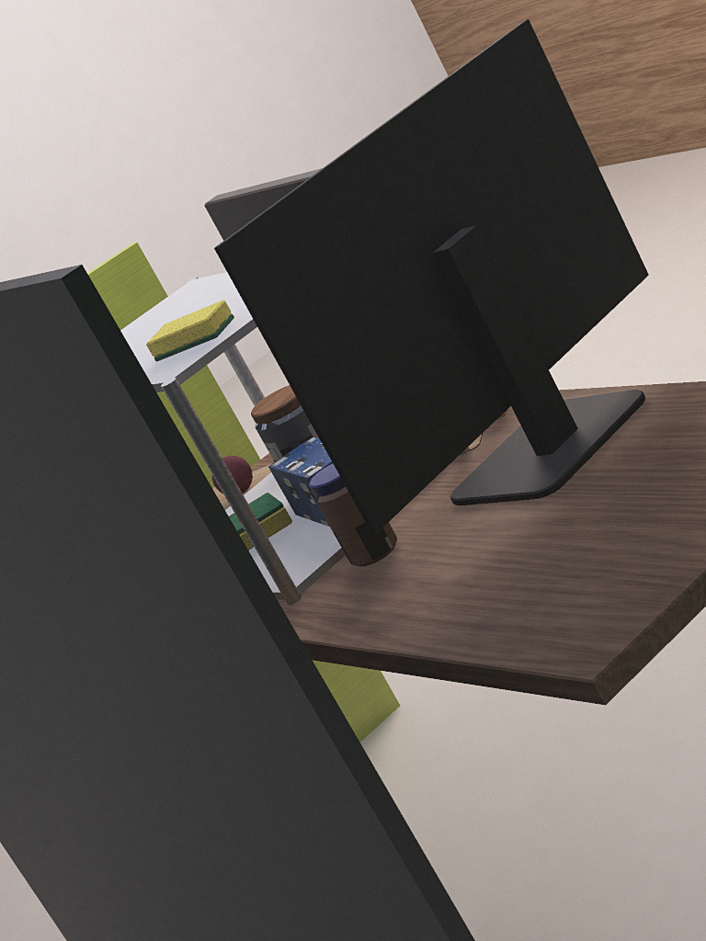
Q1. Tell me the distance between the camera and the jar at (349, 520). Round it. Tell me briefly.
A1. Close to 205 cm.

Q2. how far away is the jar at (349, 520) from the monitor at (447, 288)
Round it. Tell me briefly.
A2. The distance is about 28 cm.

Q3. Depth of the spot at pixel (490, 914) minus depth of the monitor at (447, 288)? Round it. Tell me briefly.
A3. by 46 cm

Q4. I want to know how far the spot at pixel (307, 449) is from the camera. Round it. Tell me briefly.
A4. It's 227 cm away.

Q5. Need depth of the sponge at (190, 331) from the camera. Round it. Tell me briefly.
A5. It's about 208 cm away.

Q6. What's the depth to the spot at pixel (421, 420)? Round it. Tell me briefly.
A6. Somewhere near 198 cm.

